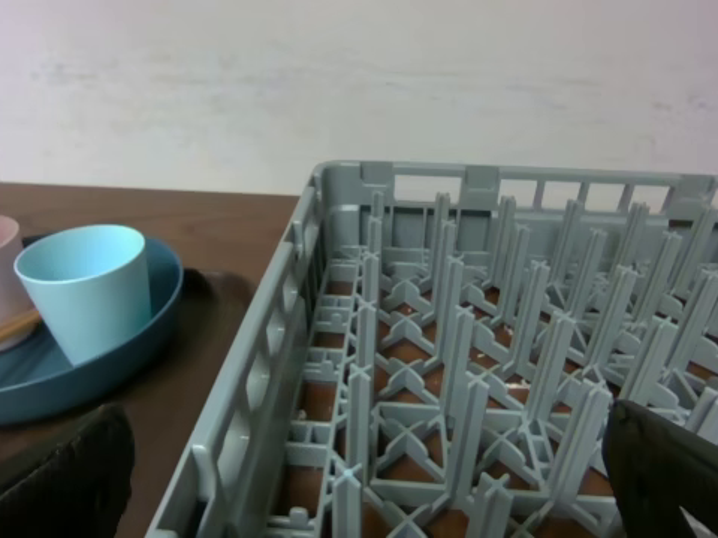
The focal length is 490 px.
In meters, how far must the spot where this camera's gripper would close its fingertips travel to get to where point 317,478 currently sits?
0.195

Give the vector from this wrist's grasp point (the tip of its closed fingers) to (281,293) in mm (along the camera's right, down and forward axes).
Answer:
(-43, -20, 181)

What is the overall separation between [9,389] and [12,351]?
10.2 cm

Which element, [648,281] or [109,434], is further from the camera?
[648,281]

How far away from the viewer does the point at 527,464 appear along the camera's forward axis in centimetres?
26.6

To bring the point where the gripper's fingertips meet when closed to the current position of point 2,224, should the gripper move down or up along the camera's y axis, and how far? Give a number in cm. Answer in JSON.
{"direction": "up", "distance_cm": 6.6}

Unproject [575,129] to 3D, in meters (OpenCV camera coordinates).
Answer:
(0.242, -0.157, 0.541)

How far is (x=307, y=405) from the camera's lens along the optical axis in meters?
0.315

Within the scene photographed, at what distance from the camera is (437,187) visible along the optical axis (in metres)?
0.453

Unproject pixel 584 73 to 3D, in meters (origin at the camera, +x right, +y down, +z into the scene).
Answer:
(0.239, -0.207, 0.512)

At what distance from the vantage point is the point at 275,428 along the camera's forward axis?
0.835 ft

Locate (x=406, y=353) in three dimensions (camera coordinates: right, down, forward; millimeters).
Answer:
(35, 63, 362)

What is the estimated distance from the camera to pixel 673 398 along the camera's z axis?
1.012 ft

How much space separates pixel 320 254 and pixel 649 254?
0.302 m

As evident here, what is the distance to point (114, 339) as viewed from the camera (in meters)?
0.316

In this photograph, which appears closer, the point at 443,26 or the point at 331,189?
the point at 331,189

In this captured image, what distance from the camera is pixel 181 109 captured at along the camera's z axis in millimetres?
577

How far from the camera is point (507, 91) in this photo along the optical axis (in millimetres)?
529

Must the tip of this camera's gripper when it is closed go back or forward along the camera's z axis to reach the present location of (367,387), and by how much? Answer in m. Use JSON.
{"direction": "forward", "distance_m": 0.149}

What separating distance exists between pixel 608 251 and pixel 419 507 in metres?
0.321

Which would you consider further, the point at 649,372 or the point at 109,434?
the point at 649,372

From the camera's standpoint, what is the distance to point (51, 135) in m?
0.610

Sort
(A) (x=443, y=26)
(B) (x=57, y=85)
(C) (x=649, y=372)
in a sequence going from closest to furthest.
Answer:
(C) (x=649, y=372) < (A) (x=443, y=26) < (B) (x=57, y=85)

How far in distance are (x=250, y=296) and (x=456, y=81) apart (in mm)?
324

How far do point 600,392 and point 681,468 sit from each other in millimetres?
164

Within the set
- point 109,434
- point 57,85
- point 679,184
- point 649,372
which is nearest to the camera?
point 109,434

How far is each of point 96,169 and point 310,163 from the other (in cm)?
28.5
